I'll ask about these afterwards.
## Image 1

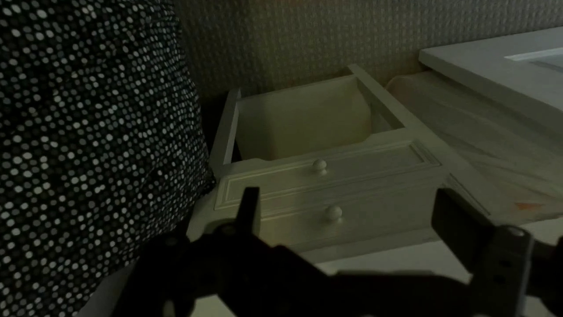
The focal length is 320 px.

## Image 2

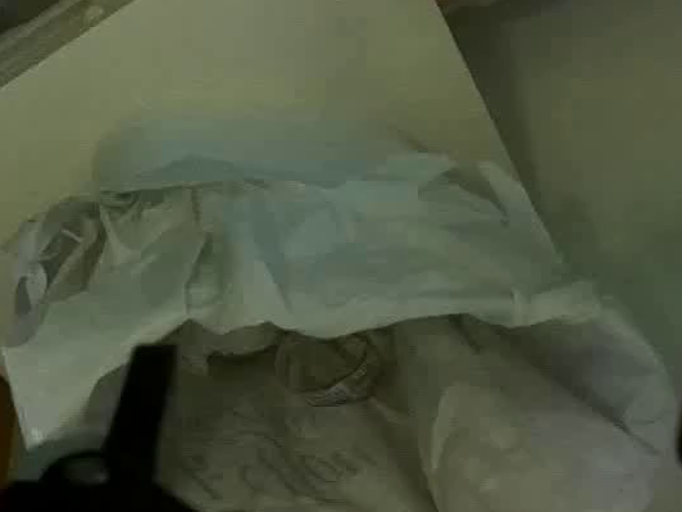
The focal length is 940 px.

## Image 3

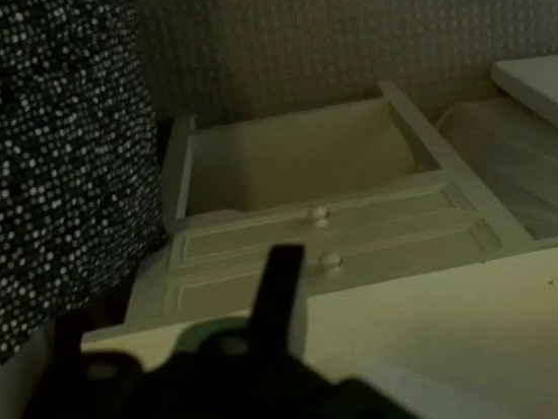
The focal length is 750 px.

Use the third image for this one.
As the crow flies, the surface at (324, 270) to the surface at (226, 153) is 49 centimetres.
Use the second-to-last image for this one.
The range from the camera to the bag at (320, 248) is 39 centimetres.
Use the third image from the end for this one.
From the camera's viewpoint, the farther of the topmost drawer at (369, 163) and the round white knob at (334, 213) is the topmost drawer.
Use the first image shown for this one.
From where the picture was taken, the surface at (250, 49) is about 83 centimetres away.
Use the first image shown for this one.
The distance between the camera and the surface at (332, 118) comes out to 81 centimetres.
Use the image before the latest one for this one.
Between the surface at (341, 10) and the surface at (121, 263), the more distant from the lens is the surface at (341, 10).
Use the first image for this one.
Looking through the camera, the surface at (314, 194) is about 41 centimetres away.
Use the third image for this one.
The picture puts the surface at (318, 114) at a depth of 111 centimetres.
